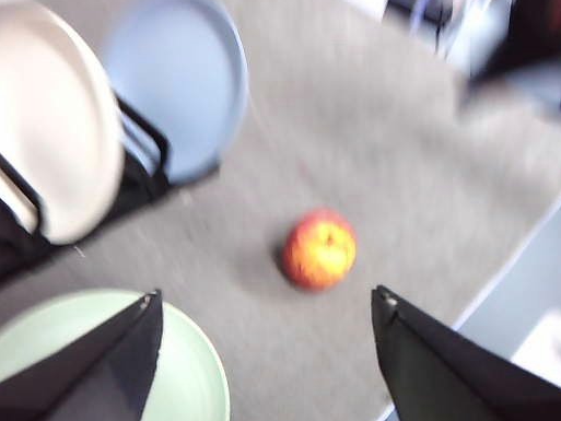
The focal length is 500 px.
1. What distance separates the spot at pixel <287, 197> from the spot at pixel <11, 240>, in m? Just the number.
0.298
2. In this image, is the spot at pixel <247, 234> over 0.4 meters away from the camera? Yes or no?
yes
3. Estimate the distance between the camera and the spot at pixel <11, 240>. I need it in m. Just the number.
0.463
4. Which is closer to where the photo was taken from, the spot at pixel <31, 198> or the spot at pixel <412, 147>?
spot at pixel <31, 198>
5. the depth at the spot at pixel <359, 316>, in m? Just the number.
0.509
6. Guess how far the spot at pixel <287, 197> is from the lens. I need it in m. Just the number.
0.602
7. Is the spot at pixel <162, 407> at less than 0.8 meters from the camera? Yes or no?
yes
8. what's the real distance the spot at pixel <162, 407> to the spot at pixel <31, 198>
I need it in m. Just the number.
0.213
